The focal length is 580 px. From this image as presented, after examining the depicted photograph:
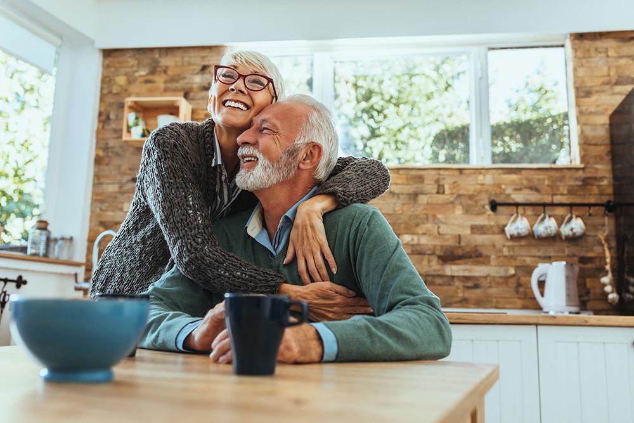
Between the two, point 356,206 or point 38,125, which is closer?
point 356,206

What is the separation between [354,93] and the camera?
380 centimetres

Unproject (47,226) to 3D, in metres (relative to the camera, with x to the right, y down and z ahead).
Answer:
(-1.64, 0.09, 3.51)

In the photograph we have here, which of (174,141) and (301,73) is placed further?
(301,73)

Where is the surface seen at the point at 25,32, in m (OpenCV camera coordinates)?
(-1.80, -1.10, 3.55)

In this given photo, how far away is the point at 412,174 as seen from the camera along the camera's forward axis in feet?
11.6

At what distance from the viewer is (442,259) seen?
3.43 metres

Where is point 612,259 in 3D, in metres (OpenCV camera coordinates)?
(1.68, 0.27, 3.28)

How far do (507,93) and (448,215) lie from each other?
2.94ft

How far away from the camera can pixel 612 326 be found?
8.19ft

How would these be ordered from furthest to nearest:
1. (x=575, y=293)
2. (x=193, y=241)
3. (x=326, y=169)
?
1. (x=575, y=293)
2. (x=326, y=169)
3. (x=193, y=241)

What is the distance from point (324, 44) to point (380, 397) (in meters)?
3.54

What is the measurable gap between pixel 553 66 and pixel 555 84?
0.39 ft

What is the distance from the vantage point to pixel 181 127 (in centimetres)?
145

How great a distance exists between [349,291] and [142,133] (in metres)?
2.79

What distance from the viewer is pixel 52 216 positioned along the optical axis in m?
3.78

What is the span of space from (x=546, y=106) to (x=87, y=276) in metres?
3.11

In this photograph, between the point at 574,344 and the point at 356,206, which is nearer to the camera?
the point at 356,206

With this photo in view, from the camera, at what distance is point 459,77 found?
372 cm

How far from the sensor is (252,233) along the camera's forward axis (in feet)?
4.49

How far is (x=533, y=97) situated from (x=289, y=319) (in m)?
3.37

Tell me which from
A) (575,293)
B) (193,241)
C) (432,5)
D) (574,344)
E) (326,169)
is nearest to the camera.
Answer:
(193,241)

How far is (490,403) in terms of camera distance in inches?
97.8
